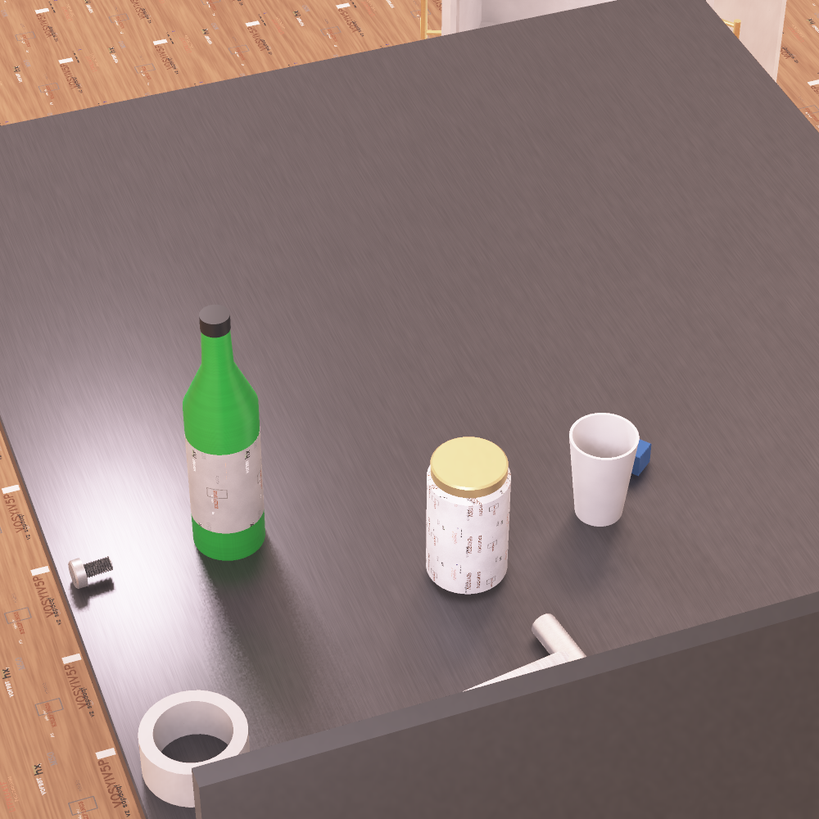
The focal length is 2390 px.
1. What is the direct line distance between the bolt seen at column 88, row 570 and the cup seen at column 601, row 466 in m? Tell me briefly.
Around 0.54 metres.
2. Is the cup seen at column 601, row 466 more than 6 metres from where the picture was taken?
no
3. How far away from the viewer does the bolt seen at column 88, row 570 sit in m? Tell me briefly.
That's 2.45 metres.
4. How far away does the spot at column 647, row 540 sit from the point where this was shot in m? Tell me briefly.
Looks like 2.51 metres.
5. dist the bottle seen at column 223, row 448 to the spot at column 487, row 526 in m? Tell me briefly.
0.27 metres
